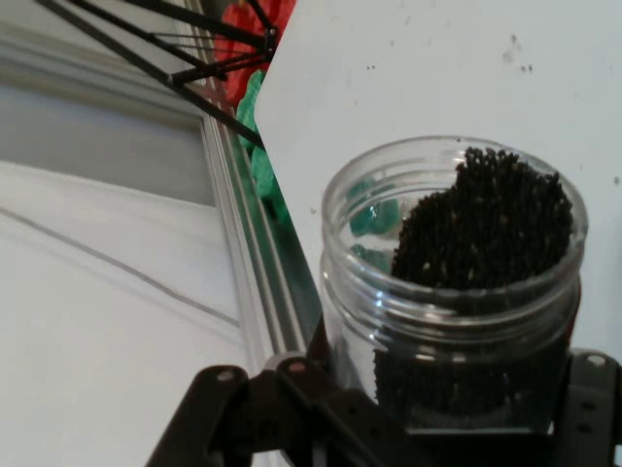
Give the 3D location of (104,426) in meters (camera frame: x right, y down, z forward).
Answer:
(-0.217, 0.203, 0.625)

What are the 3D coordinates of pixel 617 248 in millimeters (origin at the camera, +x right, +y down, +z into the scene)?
(168, 8, 324)

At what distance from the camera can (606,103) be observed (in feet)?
1.138

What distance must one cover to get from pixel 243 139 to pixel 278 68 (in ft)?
0.885

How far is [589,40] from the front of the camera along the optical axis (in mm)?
366

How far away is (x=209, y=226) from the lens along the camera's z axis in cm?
97.2

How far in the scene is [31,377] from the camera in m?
0.633

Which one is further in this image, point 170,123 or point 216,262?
point 170,123

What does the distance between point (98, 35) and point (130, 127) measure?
30.3 cm

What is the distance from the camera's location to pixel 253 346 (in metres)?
0.743

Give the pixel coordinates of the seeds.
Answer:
[486, 229]

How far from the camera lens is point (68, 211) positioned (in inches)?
33.69

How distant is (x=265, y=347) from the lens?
70.6 centimetres

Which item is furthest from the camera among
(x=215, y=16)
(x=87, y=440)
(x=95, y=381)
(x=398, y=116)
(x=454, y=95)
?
(x=215, y=16)

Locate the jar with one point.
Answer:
(455, 295)

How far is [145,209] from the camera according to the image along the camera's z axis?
0.936m

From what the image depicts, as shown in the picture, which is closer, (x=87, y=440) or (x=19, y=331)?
(x=87, y=440)

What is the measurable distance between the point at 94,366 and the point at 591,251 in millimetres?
548

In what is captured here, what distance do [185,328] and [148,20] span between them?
0.998 m
